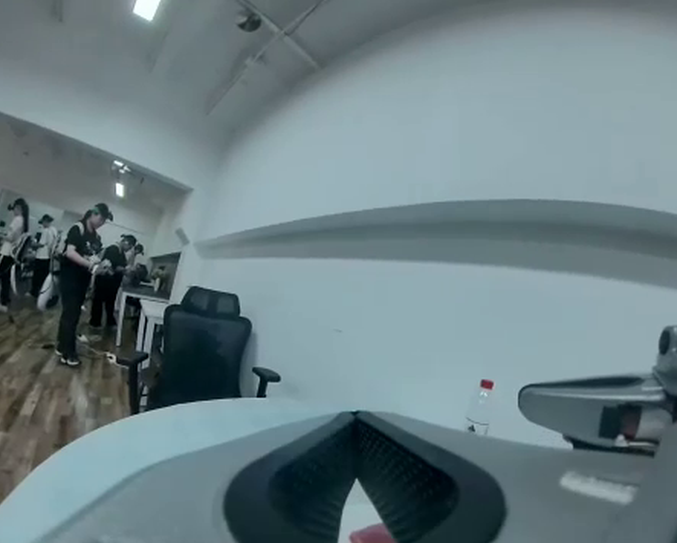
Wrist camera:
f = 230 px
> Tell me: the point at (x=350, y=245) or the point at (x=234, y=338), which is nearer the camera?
Of the point at (x=234, y=338) and the point at (x=350, y=245), the one nearer the lens is the point at (x=350, y=245).
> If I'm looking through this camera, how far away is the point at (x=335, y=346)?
From the lens, the point at (x=335, y=346) is about 858 mm away.
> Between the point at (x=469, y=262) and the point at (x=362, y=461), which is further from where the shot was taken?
Of the pair the point at (x=362, y=461) and the point at (x=469, y=262), the one farther out is the point at (x=469, y=262).
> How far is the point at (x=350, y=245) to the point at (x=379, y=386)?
distance from the point at (x=350, y=245) to the point at (x=379, y=386) is roughly 549 mm
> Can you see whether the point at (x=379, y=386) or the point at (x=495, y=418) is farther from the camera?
Depth comparison of the point at (x=379, y=386) and the point at (x=495, y=418): the farther is the point at (x=379, y=386).
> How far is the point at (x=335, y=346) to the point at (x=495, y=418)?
The segment joining the point at (x=335, y=346) and the point at (x=495, y=418) has a length of 596 mm.
